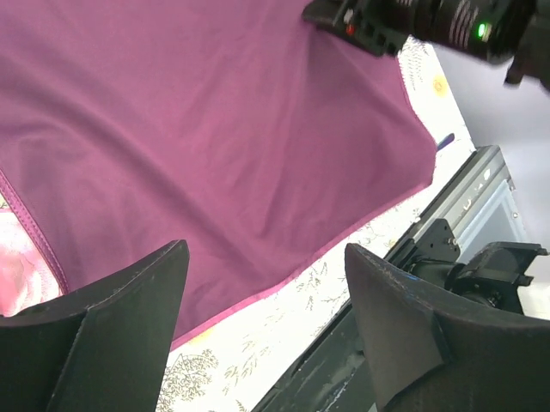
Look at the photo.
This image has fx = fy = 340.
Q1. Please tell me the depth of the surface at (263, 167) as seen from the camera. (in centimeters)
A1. 34.5

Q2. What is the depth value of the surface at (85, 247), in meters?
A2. 0.265

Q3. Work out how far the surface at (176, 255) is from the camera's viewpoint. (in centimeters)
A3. 13.3

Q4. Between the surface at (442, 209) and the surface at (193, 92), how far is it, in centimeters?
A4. 38.7

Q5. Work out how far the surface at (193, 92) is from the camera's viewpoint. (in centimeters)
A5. 31.1

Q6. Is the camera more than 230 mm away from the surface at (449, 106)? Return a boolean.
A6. True

